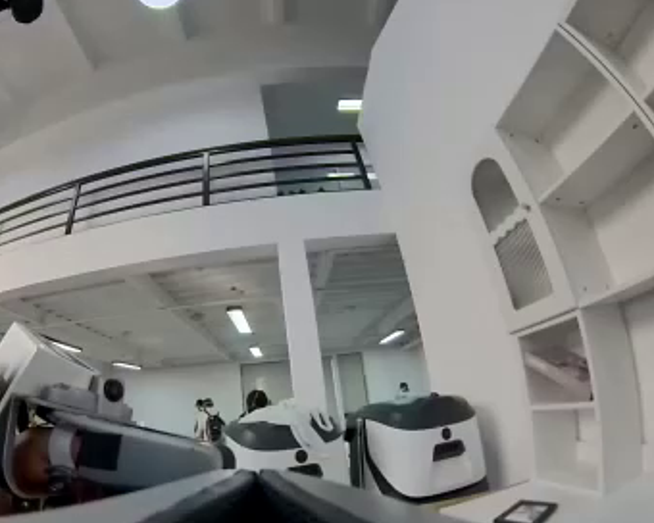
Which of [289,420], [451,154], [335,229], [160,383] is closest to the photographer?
[289,420]

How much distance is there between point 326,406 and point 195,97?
3984 mm

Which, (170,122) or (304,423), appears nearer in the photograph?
(304,423)

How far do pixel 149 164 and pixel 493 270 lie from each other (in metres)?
3.260

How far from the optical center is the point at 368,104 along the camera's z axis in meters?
2.909

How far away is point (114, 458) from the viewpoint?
0.089 meters

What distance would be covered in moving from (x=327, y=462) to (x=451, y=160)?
5.710 feet

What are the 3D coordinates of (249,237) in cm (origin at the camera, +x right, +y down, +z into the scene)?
(-63.0, -21.1, 235.2)

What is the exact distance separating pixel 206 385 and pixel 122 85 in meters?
4.996

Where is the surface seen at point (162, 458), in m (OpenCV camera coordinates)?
(-0.071, 0.087, 0.095)

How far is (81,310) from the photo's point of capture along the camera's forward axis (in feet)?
9.932

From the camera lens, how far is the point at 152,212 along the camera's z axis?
2601 millimetres

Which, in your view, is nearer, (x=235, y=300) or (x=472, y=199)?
(x=472, y=199)

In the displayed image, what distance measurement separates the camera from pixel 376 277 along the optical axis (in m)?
3.845

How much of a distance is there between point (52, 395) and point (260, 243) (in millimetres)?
2271

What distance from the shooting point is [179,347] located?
448.9 cm

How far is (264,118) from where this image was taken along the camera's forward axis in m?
3.467

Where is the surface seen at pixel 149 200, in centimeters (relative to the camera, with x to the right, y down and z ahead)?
(-175.8, -69.2, 262.5)

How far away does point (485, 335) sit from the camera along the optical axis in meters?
1.504

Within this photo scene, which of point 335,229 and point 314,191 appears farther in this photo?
point 314,191

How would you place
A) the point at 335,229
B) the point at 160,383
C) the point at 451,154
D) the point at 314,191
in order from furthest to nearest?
the point at 160,383
the point at 314,191
the point at 335,229
the point at 451,154

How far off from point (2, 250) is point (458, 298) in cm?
467.5

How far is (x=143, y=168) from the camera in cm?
279.2
